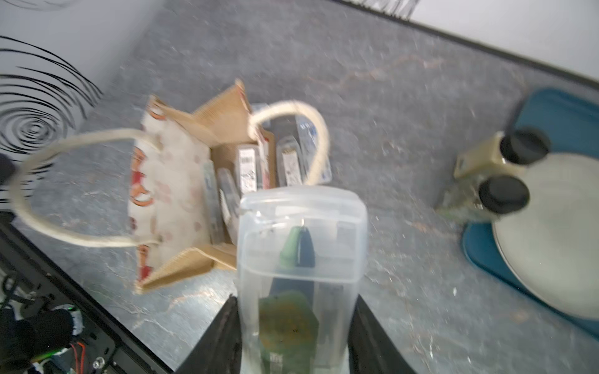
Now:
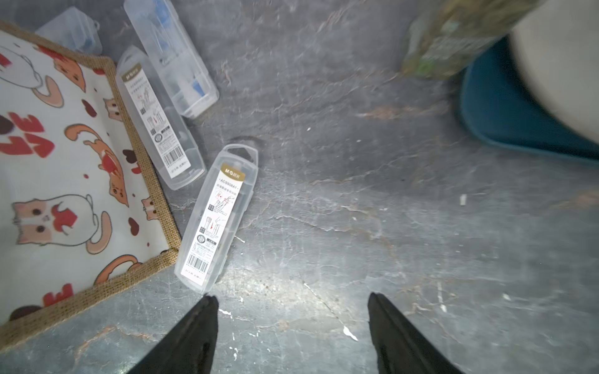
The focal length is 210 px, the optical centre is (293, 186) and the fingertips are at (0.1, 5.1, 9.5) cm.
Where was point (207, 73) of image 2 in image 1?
[330, 168]
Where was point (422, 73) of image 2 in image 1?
[446, 216]
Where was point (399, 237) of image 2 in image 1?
[414, 300]
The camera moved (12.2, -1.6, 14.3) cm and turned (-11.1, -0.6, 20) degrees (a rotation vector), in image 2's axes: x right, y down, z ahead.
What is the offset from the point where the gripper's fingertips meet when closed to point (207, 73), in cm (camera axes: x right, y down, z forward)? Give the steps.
Match in image 1: (330, 168)
Lens distortion: small
Corrected for the turn = (330, 168) rotated by (11.1, 0.6, -20) degrees = (318, 114)
Shift in x = 318 - 207 = 111 px
Pixels from centre = 318 - 293 = 25 px
Depth = (focal length * move right - pixels from centre * move ahead) / shift = (210 * 12.2 - 25 * 14.3) / 111 = (2562 - 357.5) / 111 = 2204.5 / 111 = 19.9 cm
Right of the camera ≈ -8.2 cm
Down from the camera ≈ -10.1 cm
Offset = (right, down, depth) - fingertips = (-8.2, -10.1, 19.9) - (0.1, 5.1, 9.5) = (-8.3, -15.2, 10.4) cm
Between the fingers? no
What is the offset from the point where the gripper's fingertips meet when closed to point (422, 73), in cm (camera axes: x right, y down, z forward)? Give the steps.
Match in image 1: (446, 216)
Lens distortion: small, but non-square pixels can throw off triangulation
Depth by eye ≈ 16.6 cm
Right of the camera ≈ 10.2 cm
Down from the camera ≈ -8.4 cm
Offset = (right, down, depth) - fingertips = (10.2, -8.4, 16.6) - (0.1, 5.1, 9.5) = (10.1, -13.5, 7.1) cm
Between the fingers? no
